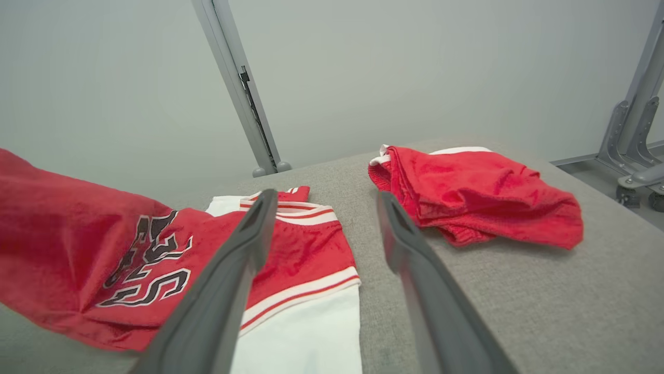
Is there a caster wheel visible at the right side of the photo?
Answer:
Yes, there is.
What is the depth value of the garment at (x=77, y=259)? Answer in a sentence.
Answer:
Seen from the camera, the garment at (x=77, y=259) lies at a depth of 0.191 meters.
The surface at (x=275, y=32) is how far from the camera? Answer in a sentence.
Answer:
From the viewpoint of this photo, the surface at (x=275, y=32) is 0.543 meters away.
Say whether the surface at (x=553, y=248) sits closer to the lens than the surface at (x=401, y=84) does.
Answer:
Yes
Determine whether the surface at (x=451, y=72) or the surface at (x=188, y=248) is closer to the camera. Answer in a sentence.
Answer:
Weighing the surface at (x=451, y=72) against the surface at (x=188, y=248) for camera distance, the nearer is the surface at (x=188, y=248).
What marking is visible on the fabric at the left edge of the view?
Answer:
Black lettering with white outlines
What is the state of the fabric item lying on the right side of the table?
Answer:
Crumpled and bunched up
